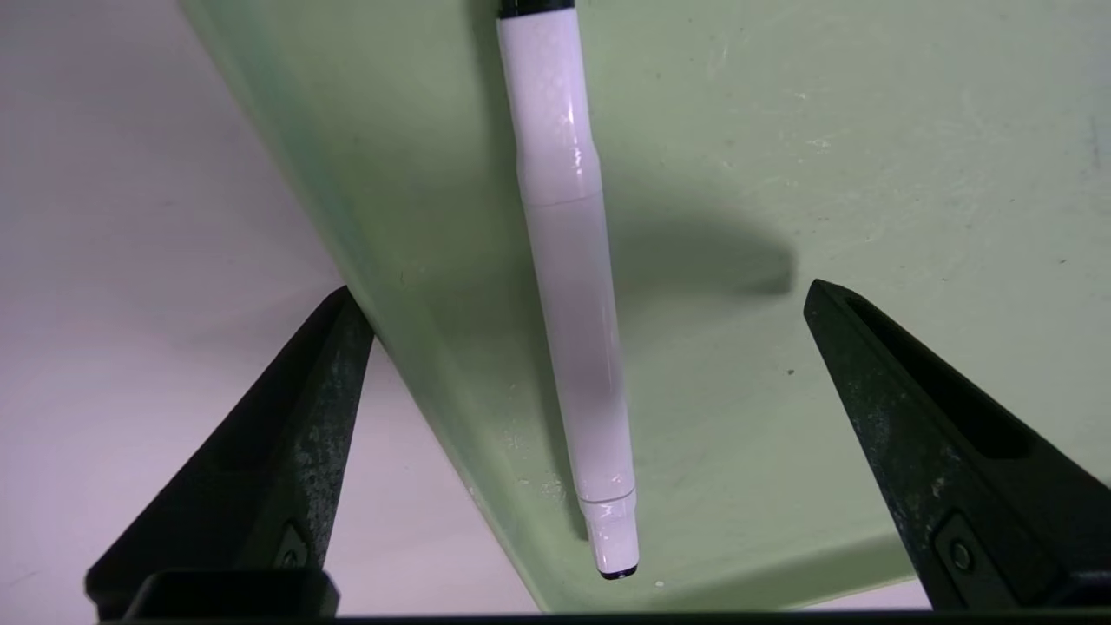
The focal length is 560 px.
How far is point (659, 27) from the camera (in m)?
0.105
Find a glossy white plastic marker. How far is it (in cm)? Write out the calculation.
Pixel: (573, 287)
Opposite edges: (539, 292), (612, 282)
Apparent span = √((612 - 539)² + (292 - 282)²) = 74 px
Real span ≈ 1.5 cm
Distance from the camera = focal length · real span / apparent span = 560 · 1.5 / 74 = 11.4 cm
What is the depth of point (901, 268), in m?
0.136
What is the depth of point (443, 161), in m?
0.110
